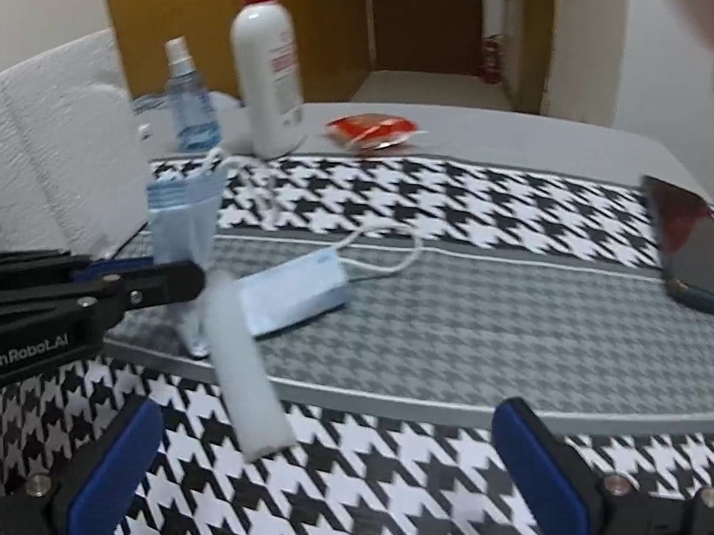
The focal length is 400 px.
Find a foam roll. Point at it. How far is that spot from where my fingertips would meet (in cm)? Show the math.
Where the fingertips would meet: at (329, 394), depth ≈ 12.9 cm
Foam roll: at (258, 418), depth ≈ 15.7 cm
Forward = object depth − fingertip depth = 15.7 − 12.9 = 2.8 cm
Right of the fingertips ≈ -2.9 cm
Down from the fingertips ≈ 1.9 cm
Distance = √(forward² + right² + down²) = √(2.8² + (-2.9)² + 1.9²) = 4.5 cm
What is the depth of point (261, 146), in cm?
35.2
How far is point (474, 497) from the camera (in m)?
0.131
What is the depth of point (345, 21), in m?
2.433
